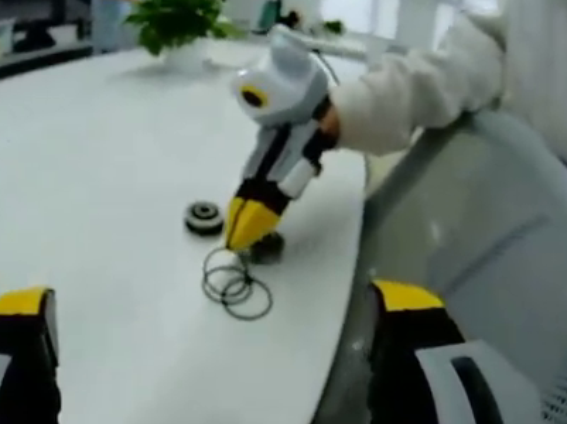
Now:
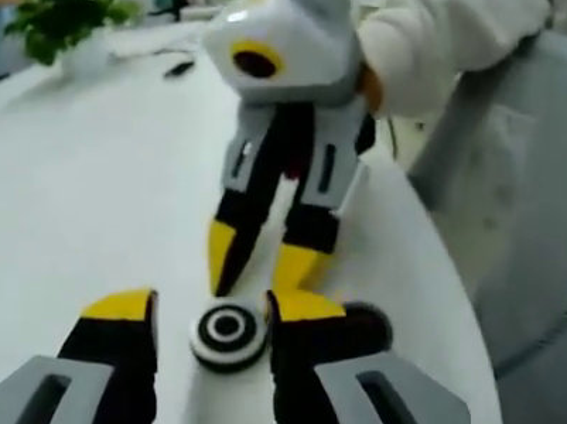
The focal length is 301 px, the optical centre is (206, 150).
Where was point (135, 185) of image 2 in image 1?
[191, 149]
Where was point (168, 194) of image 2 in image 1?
[208, 159]
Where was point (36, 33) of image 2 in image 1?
[150, 28]
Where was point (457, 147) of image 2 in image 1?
[404, 184]
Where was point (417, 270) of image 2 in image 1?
[329, 240]
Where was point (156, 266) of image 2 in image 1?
[185, 187]
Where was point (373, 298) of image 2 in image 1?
[291, 239]
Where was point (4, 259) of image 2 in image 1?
[98, 164]
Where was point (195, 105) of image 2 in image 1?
hidden
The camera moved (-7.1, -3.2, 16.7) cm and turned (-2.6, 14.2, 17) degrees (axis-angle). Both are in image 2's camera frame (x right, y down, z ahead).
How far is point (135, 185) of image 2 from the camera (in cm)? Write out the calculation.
In image 1: (191, 149)
Lens distortion: small
Without the rotation = (191, 149) rotated by (2.6, -14.2, -17) degrees = (113, 151)
Shift in y = 151 - 185 = -34 px
Pixels from centre = 151 - 150 = 1 px
Depth = (focal length × move down - pixels from centre × move ahead) / shift = (301 × (-3.2) - 1 × 16.7) / (-34) = (-963.2 - 16.7) / (-34) = -979.9 / (-34) = 28.8 cm
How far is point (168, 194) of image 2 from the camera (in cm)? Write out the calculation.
In image 1: (208, 159)
Lens distortion: small
Without the rotation = (208, 159) rotated by (2.6, -14.2, -17) degrees = (134, 156)
Shift in y = 156 - 194 = -38 px
Pixels from centre = 156 - 150 = 6 px
Depth = (focal length × move down - pixels from centre × move ahead) / shift = (301 × (-3.2) - 6 × 16.7) / (-38) = (-963.2 - 100.2) / (-38) = -1063.4 / (-38) = 28.0 cm
